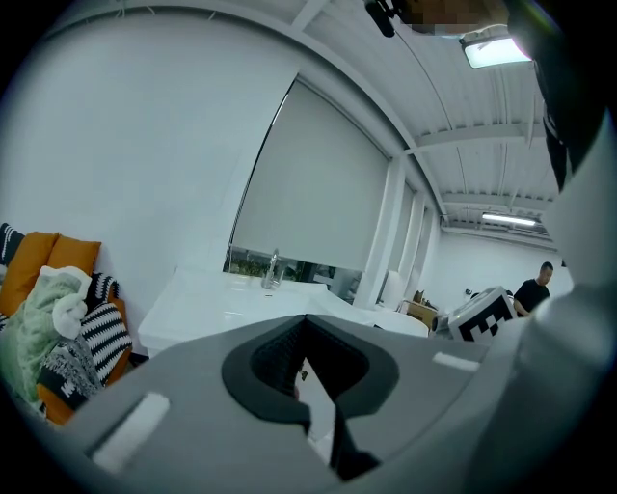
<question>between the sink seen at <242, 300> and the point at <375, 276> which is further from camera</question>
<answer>point at <375, 276></answer>
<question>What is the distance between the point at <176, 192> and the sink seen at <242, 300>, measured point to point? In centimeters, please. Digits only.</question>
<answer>63.7</answer>
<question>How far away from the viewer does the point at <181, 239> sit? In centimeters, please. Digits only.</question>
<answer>61.2</answer>
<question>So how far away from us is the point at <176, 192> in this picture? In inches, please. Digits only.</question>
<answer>22.3</answer>
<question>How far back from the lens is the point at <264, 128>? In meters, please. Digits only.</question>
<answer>0.735</answer>
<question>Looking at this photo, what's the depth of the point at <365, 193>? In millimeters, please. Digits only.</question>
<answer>1548</answer>
